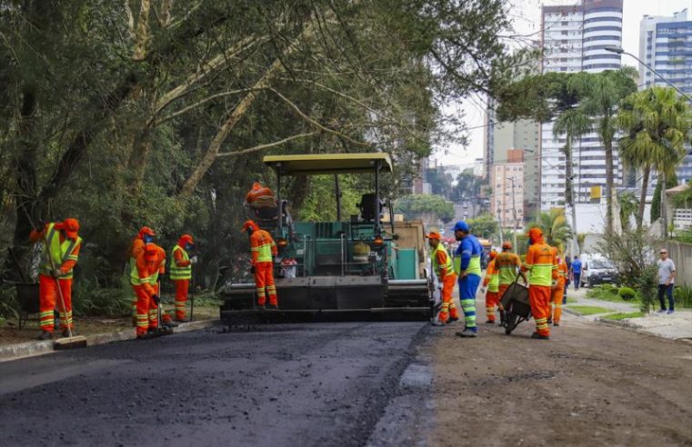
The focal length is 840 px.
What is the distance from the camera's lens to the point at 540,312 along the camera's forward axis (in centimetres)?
1241

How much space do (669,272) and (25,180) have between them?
14.0m

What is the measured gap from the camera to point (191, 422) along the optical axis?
585 cm

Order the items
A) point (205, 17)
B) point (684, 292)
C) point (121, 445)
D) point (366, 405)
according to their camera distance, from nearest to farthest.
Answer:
point (121, 445) < point (366, 405) < point (205, 17) < point (684, 292)

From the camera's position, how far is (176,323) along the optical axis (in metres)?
14.7

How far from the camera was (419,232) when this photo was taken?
2144 centimetres

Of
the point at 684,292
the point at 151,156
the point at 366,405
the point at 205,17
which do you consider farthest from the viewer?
the point at 684,292

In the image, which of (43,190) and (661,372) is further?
(43,190)

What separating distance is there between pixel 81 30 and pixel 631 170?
30.5 m

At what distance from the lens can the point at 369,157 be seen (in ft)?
46.6

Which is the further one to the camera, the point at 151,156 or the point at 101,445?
the point at 151,156

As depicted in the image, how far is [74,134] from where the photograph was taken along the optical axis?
12258 millimetres

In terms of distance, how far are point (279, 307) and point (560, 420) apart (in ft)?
26.3

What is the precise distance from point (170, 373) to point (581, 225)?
210ft

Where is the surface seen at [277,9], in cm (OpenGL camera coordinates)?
(-90, 284, -1119)

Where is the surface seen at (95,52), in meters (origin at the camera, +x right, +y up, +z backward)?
(-3.39, 2.33, -11.44)

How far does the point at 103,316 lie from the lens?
15531 millimetres

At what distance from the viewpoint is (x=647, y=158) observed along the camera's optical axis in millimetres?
35312

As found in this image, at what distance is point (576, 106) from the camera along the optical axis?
1609 inches

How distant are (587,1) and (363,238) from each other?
17.4 ft

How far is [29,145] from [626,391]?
329 inches

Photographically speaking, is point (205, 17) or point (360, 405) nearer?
point (360, 405)

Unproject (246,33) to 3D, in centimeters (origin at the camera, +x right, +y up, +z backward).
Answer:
(-142, 273, -1210)
